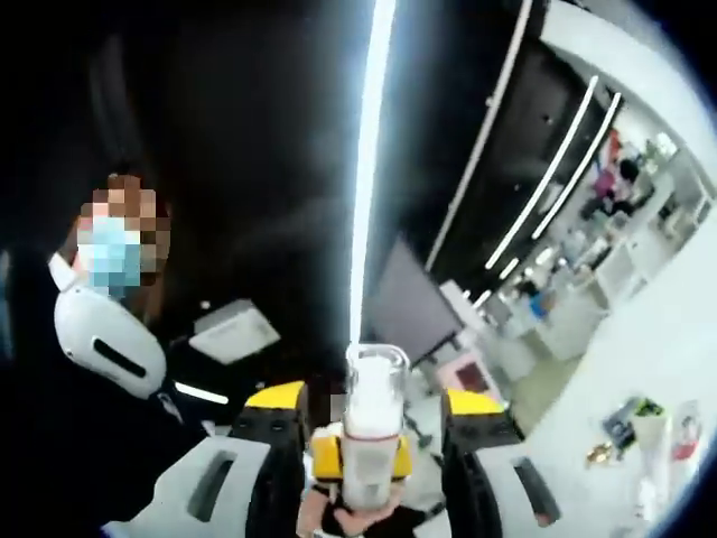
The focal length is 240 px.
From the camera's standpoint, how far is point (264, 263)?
2397 mm

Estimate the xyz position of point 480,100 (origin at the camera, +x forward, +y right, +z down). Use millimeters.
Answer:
(1954, 1229, -2091)

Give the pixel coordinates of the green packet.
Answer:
(639, 410)

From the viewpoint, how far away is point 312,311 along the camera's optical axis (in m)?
3.46

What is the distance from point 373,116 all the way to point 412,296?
1.38 metres

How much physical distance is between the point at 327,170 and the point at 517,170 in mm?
3119

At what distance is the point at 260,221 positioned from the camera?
2011mm

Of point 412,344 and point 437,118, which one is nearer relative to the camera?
point 412,344

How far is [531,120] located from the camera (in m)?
2.32

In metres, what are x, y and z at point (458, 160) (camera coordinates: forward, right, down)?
(2.639, 1.091, -1.543)

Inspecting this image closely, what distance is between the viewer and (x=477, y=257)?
4.80 metres

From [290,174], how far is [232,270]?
3.863 ft

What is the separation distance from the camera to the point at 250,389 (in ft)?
14.12

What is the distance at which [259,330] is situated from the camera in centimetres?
264.6

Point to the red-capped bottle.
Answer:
(683, 432)

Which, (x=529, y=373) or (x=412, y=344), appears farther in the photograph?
(x=529, y=373)

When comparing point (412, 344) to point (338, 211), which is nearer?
point (412, 344)

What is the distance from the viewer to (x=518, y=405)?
2.35 meters

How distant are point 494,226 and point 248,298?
14.495ft
